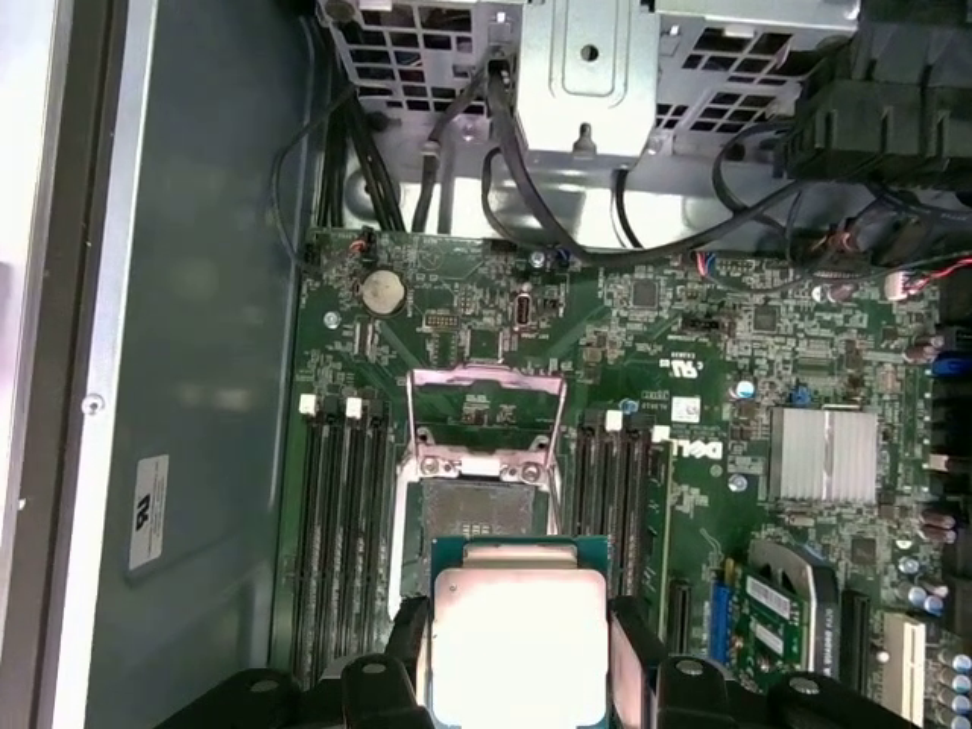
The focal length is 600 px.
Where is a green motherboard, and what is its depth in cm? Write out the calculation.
Position in the image: (693, 375)
Edges: (286, 453), (924, 495)
Size in the image = √((924 − 286)² + (495 − 453)²) = 639 px
True size ≈ 30.1 cm
Distance from the camera = focal length × true size ÷ size in the image = 600 × 30.1 ÷ 639 = 28.3 cm
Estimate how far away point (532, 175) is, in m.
0.305
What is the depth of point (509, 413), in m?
0.283
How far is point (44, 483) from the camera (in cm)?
13.0
